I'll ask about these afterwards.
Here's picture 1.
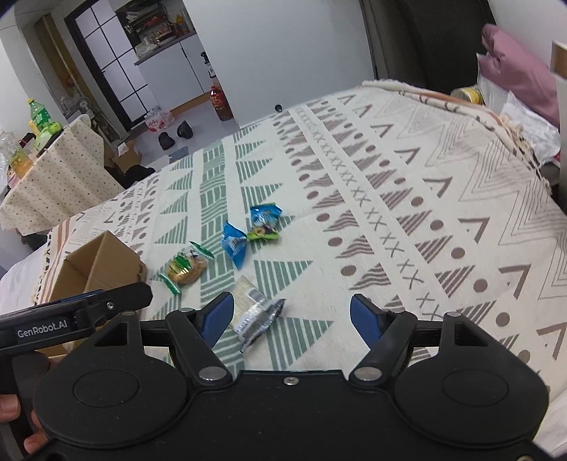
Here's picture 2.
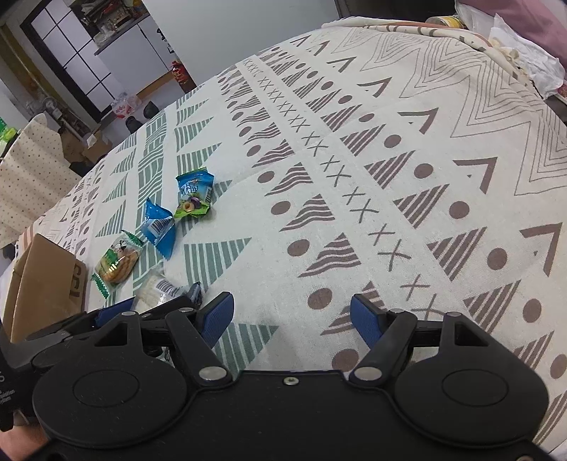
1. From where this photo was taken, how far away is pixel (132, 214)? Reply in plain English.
Depth: 33.3 centimeters.
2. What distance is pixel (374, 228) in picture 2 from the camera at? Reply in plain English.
Estimated at 19.1 centimeters.
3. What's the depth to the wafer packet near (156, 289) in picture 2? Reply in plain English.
Roughly 19.8 centimeters from the viewpoint.
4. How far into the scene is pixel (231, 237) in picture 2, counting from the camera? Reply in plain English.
23.9 centimeters, roughly.
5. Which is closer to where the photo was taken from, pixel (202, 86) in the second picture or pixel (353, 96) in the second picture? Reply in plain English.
Pixel (353, 96) in the second picture is nearer.
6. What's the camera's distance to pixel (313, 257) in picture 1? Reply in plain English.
About 32.2 centimeters from the camera.
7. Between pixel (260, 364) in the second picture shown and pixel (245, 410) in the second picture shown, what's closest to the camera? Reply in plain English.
Pixel (245, 410) in the second picture shown.
